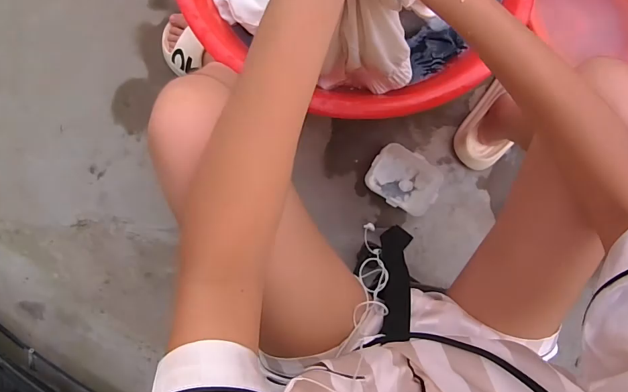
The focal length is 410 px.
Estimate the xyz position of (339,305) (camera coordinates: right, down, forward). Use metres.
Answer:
(0.026, 0.115, 0.423)

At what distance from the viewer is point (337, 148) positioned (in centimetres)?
74.4

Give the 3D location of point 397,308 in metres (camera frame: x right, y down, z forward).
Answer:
(0.096, 0.133, 0.467)

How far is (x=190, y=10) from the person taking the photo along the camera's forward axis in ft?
1.813

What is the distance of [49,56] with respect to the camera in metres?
0.777

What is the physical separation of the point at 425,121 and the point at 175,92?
54.8 centimetres

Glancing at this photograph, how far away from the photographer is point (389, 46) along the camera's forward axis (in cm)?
45.4

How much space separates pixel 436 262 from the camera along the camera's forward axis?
749 millimetres

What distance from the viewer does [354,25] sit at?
14.95 inches

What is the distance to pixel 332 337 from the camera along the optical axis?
1.329 ft

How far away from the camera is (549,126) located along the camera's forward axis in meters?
0.228

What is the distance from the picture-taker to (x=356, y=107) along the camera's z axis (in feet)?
1.825

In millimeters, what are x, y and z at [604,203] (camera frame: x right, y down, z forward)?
(201, 8, 234)
